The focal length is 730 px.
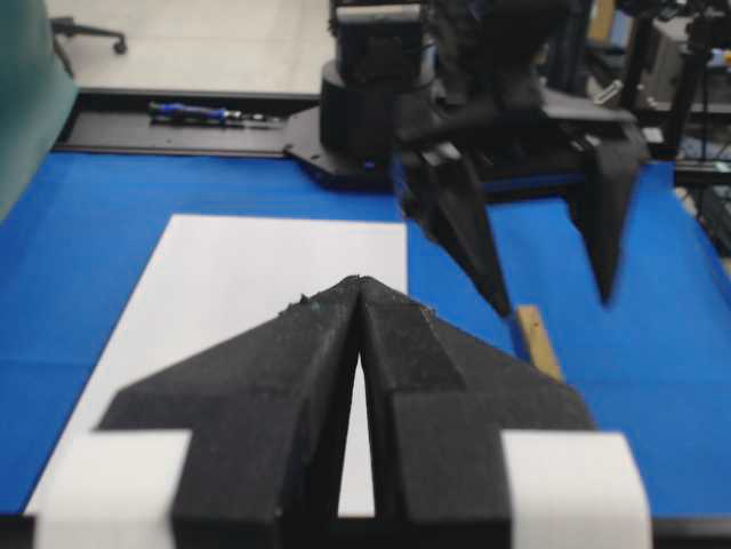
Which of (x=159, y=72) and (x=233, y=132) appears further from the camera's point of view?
(x=159, y=72)

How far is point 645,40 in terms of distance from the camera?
0.873 metres

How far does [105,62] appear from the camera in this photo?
9.810 ft

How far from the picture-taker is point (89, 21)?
3449 mm

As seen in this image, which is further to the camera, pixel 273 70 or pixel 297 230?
pixel 273 70

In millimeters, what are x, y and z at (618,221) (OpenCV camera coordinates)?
(113, -26, 324)

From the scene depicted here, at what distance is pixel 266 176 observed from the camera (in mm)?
778

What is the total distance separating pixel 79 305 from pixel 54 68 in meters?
0.419

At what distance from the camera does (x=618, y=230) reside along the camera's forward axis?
323mm

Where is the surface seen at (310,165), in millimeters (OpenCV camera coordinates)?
(-53, -120, 777)

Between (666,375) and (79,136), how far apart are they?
2.820 ft

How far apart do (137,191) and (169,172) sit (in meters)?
0.050

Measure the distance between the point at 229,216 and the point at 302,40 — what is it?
274.2 cm

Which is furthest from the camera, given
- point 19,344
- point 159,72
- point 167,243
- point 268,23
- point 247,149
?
point 268,23

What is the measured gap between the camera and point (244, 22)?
346.8cm

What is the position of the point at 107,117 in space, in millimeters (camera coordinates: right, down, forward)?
(-312, -200, 906)

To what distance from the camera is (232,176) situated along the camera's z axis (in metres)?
0.777

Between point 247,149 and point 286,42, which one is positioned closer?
point 247,149

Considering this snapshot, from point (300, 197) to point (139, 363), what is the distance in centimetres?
62.8

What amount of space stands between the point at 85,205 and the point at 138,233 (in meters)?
0.083

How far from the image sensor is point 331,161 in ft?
2.528

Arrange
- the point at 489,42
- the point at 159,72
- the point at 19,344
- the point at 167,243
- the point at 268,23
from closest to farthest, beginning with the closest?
the point at 489,42 < the point at 19,344 < the point at 167,243 < the point at 159,72 < the point at 268,23

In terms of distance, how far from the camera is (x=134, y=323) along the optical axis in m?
0.130
